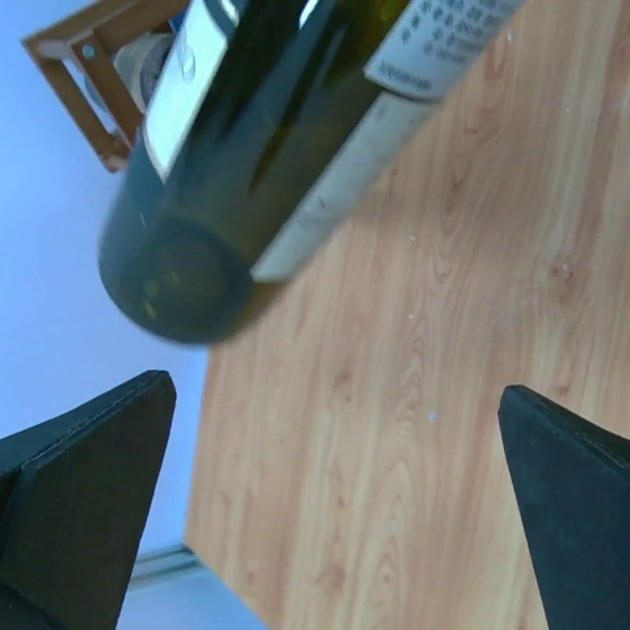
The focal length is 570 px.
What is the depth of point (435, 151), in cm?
45.5
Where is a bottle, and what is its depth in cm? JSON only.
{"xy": [298, 92], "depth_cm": 14.2}
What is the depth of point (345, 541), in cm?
51.6
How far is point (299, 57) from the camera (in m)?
0.136
